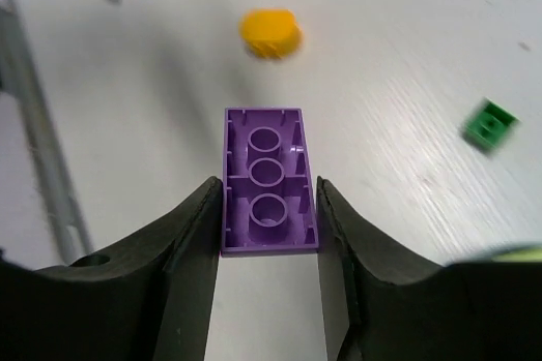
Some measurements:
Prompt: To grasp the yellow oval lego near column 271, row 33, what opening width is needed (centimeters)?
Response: Somewhere near 6.2 centimeters.

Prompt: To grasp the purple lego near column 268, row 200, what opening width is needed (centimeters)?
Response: Somewhere near 3.1 centimeters.

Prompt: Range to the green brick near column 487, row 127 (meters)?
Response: I'd estimate 0.354 meters.

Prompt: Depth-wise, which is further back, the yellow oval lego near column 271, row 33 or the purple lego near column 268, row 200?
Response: The more distant is the yellow oval lego.

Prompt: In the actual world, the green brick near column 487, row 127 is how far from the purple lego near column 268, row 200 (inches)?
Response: They're about 11.1 inches apart.

